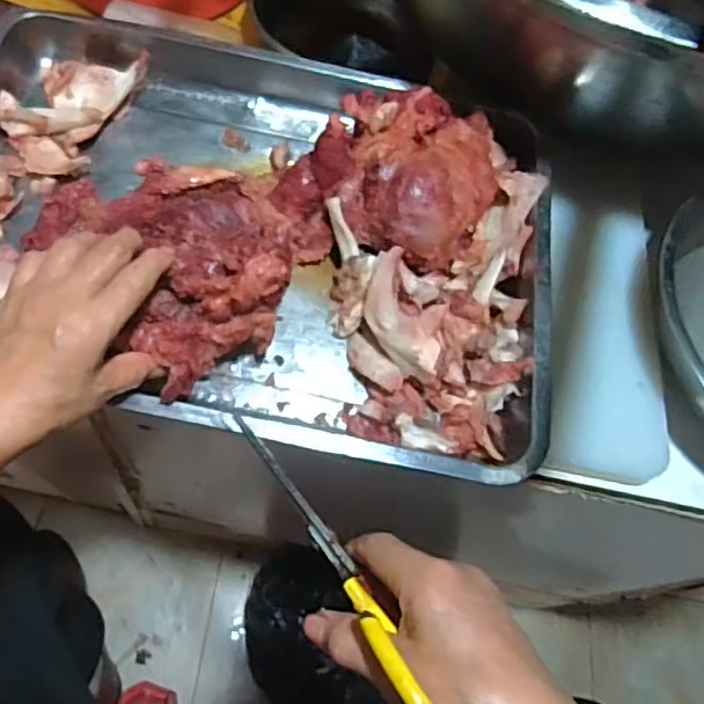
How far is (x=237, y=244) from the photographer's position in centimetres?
44.8

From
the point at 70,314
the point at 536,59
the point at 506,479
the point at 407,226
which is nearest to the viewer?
the point at 70,314

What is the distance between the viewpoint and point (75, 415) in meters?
0.365

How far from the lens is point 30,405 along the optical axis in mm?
344

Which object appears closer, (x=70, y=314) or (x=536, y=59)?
(x=70, y=314)

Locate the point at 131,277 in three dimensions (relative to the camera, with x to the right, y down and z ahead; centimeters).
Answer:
(-13.3, -4.6, 37.9)

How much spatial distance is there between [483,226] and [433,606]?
1.125 ft

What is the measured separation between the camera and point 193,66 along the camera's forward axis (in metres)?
0.607

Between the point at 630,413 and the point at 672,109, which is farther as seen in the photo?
the point at 672,109

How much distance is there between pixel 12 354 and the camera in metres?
0.347

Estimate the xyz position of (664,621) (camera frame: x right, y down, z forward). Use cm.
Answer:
(50.5, 43.8, 121.0)

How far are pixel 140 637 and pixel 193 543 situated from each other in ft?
0.519

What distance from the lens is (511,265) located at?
1.797 ft

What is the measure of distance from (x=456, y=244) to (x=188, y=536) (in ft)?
2.558

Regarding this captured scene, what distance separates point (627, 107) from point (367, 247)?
284 mm

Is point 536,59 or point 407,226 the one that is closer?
point 407,226

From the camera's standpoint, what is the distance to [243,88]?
605 millimetres

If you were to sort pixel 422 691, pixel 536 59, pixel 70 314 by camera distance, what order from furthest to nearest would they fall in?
1. pixel 536 59
2. pixel 70 314
3. pixel 422 691

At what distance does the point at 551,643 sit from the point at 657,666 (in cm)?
18.4

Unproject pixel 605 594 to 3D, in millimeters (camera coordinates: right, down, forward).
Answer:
(326, 316, 956)

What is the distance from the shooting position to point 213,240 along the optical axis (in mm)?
450

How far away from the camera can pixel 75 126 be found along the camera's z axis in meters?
0.538

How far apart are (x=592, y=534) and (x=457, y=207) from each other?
29.57 inches
